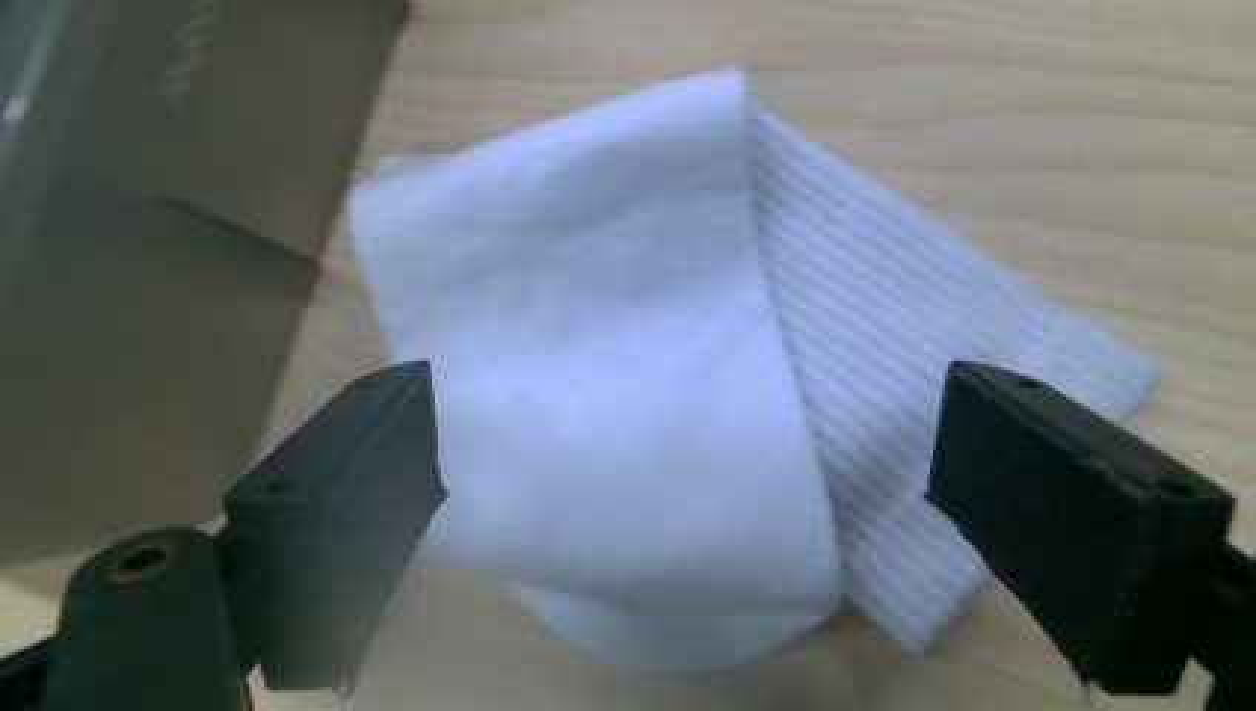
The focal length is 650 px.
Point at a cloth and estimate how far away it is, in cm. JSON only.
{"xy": [691, 312], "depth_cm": 13.5}
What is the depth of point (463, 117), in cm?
16.2
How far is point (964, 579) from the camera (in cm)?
12.4
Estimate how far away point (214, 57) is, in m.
0.12
